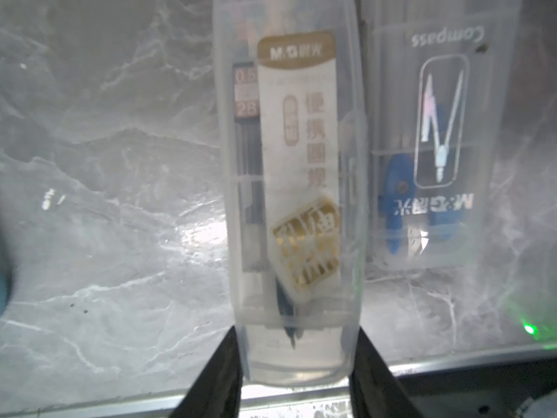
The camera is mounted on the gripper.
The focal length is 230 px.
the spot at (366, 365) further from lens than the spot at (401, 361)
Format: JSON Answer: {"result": false}
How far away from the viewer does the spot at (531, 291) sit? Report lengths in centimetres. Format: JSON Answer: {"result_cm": 10.8}
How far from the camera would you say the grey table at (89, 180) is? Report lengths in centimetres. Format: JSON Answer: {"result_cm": 10.8}
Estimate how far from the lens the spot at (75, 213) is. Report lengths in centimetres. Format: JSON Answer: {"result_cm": 11.4}
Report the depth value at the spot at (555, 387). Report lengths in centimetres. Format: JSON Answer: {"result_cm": 12.0}
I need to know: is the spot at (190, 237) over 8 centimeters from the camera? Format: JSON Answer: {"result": true}
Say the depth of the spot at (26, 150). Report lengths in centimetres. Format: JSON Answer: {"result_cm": 10.6}
